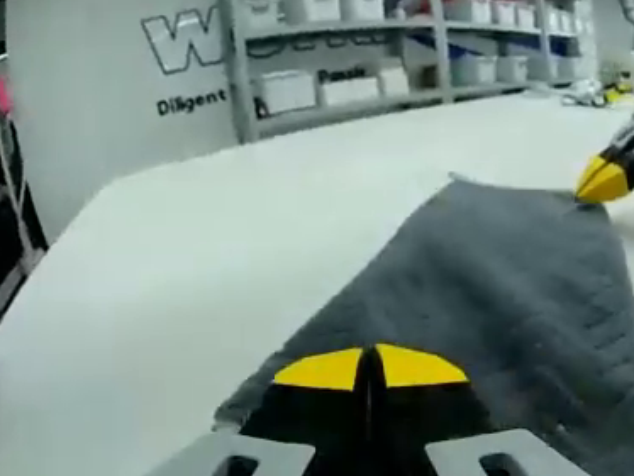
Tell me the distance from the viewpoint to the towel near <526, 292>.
The towel near <526, 292> sits about 18.5 centimetres away.

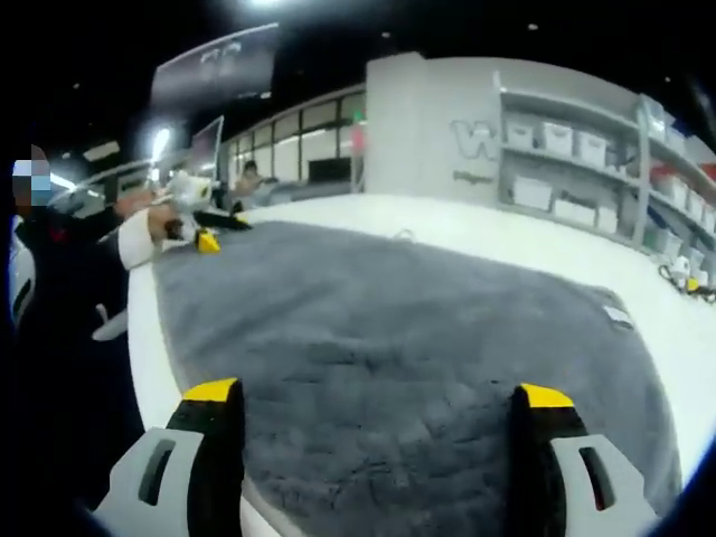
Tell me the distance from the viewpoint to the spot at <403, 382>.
The spot at <403, 382> sits about 9.3 centimetres away.

